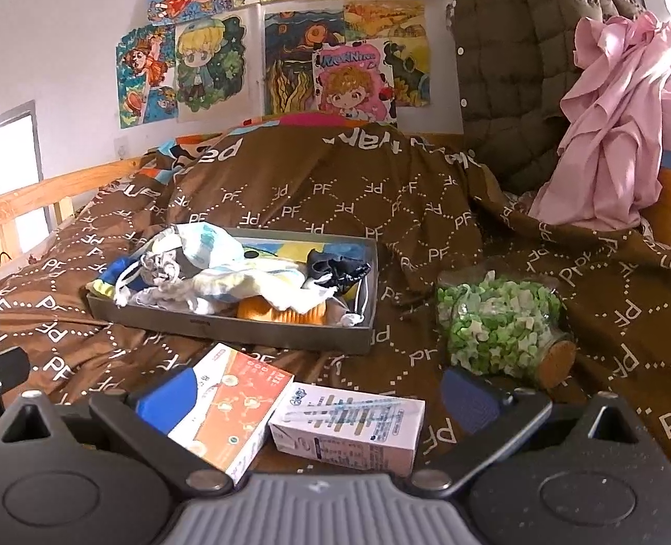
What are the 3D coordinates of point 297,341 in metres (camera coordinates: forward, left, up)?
(0.392, 0.039, -0.072)

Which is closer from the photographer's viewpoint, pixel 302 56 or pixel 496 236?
pixel 496 236

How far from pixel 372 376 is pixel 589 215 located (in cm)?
39.0

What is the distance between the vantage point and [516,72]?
695 mm

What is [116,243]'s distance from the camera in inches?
22.22

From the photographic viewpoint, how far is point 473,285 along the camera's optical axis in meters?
0.381

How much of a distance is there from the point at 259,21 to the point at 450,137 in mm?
722

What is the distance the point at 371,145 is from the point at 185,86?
2.551 ft

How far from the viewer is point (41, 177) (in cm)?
125.4

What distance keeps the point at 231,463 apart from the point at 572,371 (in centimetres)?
29.9

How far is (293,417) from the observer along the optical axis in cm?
27.7

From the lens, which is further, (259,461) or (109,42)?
(109,42)

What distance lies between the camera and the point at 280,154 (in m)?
0.758

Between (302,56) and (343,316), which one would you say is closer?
(343,316)

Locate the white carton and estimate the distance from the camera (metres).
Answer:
(348, 425), 0.268 metres

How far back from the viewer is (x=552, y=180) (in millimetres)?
532

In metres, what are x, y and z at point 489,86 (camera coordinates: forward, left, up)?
(0.770, -0.365, 0.434)

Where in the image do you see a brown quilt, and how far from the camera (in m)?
[315, 196], 0.692 m

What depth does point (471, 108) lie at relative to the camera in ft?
2.752

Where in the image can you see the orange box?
[232,407]
